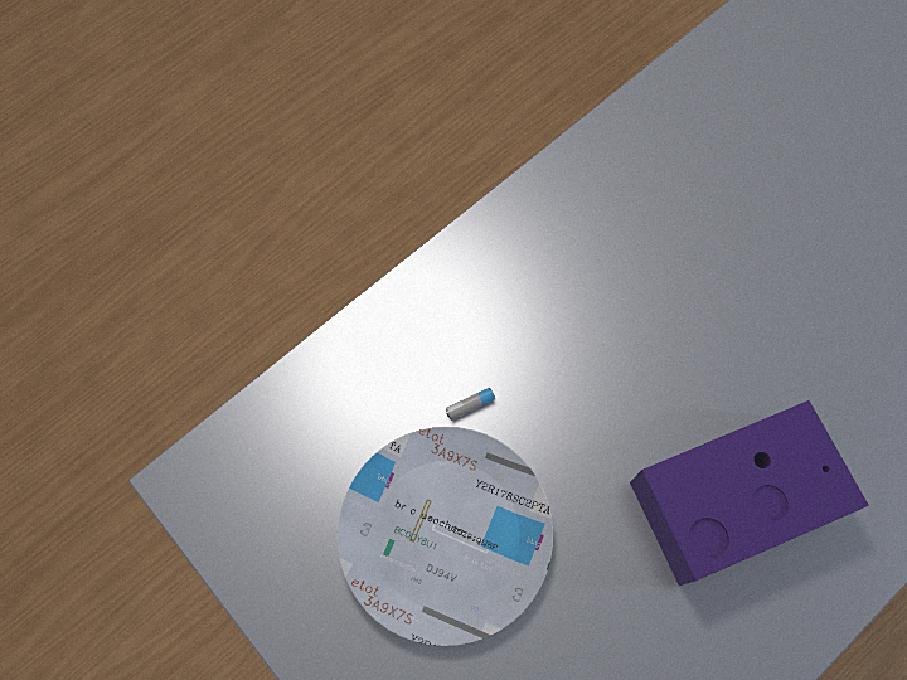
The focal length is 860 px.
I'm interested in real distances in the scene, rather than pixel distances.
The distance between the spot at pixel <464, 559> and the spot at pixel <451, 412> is 6 inches.
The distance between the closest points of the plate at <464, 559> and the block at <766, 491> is 3 inches.
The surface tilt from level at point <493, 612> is 26 deg.
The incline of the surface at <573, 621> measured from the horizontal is 0 deg.
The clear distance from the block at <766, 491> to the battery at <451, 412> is 6 inches.
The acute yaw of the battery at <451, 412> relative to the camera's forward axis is 67 deg.
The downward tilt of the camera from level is 70 deg.
